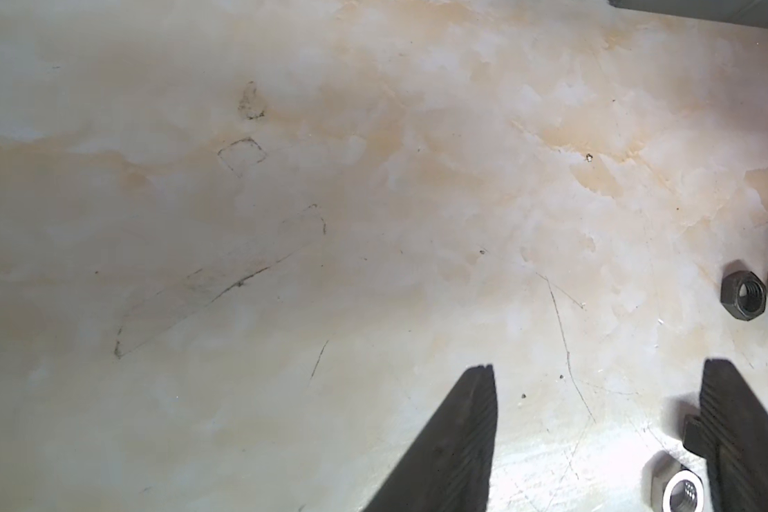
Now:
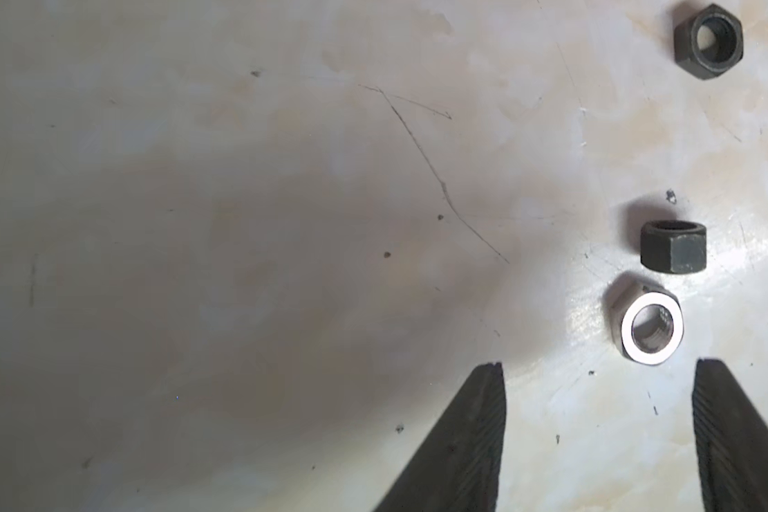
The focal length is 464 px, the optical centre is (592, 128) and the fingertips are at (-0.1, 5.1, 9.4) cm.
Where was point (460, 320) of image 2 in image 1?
[556, 459]
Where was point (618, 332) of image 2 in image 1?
[658, 497]
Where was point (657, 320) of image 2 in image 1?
[684, 494]
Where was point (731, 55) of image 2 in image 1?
[757, 309]
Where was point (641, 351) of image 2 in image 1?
out of view
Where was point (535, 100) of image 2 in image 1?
[633, 307]
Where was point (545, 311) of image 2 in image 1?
[611, 466]
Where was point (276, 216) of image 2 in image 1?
[467, 351]
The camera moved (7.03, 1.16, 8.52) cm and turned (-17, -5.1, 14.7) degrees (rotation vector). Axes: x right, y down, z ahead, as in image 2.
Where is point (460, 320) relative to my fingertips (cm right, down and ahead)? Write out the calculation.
Match in image 1: (556, 459)
Lens distortion: small
Corrected for the turn = (556, 459) rotated by (17, 5.1, -14.7) degrees = (657, 279)
Parallax in x = 657 − 460 = 197 px
Pixels from centre = 657 − 592 = 65 px
Depth = (focal length × move right − pixels from centre × move ahead) ÷ parallax = (464 × 7.03 − 65 × 8.52) ÷ 197 = (3261.92 − 553.8) ÷ 197 = 2708.12 ÷ 197 = 13.7 cm
Right of the camera ≈ -4.0 cm
Down from the camera ≈ 5.4 cm
From the fingertips = (right, down, depth) − fingertips = (-4.0, 5.4, 13.7) − (-0.1, 5.1, 9.4) = (-3.9, 0.3, 4.3) cm
Between the fingers? no
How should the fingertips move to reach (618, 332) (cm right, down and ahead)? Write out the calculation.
Match in image 1: (658, 497)
Lens distortion: small
Corrected for the turn = (658, 497) rotated by (17, 5.1, -14.7) degrees = (751, 289)
Parallax in x = 751 − 618 = 133 px
Pixels from centre = 751 − 592 = 159 px
Depth = (focal length × move right − pixels from centre × move ahead) ÷ parallax = (464 × 7.03 − 159 × 8.52) ÷ 133 = (3261.92 − 1354.68) ÷ 133 = 1907.24 ÷ 133 = 14.3 cm
Right of the camera ≈ 0.8 cm
Down from the camera ≈ 5.9 cm
From the fingertips = (right, down, depth) − fingertips = (0.8, 5.9, 14.3) − (-0.1, 5.1, 9.4) = (0.9, 0.8, 4.9) cm
Between the fingers? no
